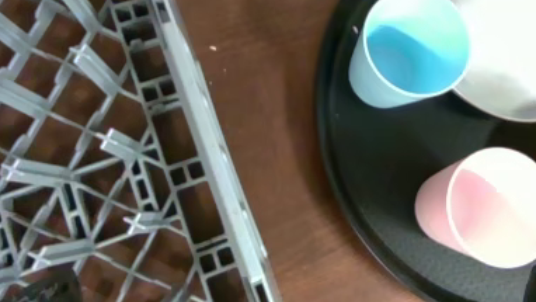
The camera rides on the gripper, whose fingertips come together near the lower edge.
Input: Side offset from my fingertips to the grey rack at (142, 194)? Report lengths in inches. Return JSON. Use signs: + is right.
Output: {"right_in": -4.8}
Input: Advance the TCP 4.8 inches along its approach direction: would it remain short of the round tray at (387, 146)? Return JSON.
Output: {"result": true}
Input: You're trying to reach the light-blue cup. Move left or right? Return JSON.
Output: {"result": "right"}
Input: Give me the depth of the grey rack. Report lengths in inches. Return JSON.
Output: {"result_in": 13.2}
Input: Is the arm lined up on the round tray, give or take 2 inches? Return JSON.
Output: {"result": false}
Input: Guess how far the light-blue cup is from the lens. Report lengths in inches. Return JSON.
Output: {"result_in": 14.0}
